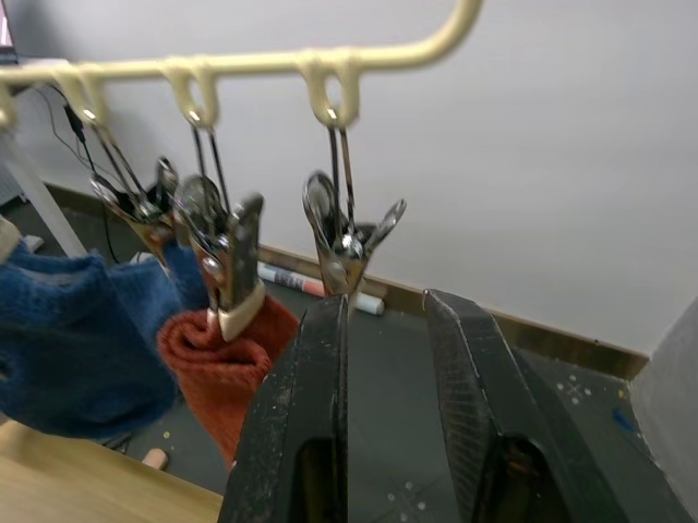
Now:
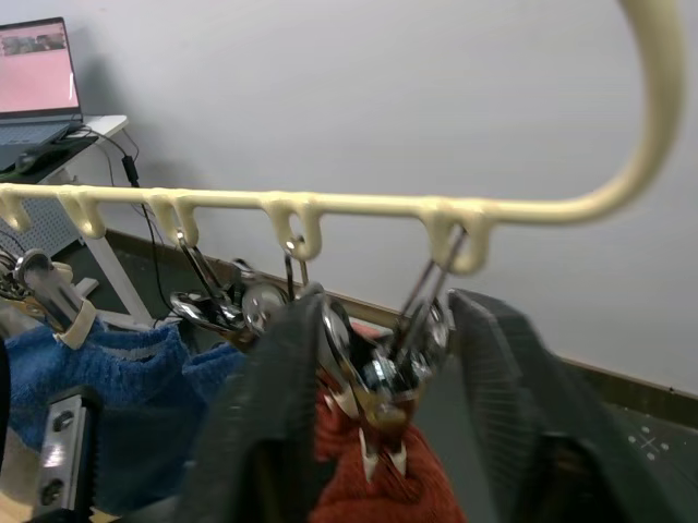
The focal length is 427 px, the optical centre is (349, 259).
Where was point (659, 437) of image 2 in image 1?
[583, 384]
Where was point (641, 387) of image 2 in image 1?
[571, 340]
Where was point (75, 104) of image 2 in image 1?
[9, 44]
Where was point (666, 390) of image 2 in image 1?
[592, 342]
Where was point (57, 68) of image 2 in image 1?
out of view
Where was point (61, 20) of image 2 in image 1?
out of view
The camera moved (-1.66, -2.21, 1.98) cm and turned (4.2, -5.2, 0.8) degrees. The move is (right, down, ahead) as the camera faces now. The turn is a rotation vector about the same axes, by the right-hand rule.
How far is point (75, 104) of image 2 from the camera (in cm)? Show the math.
Same point in image 1: (9, 44)
Lens distortion: too large to triangulate
Depth ≈ 98.4 cm
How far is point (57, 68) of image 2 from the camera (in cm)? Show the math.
Same point in image 1: out of view, so can't triangulate
Depth ≈ 94.8 cm
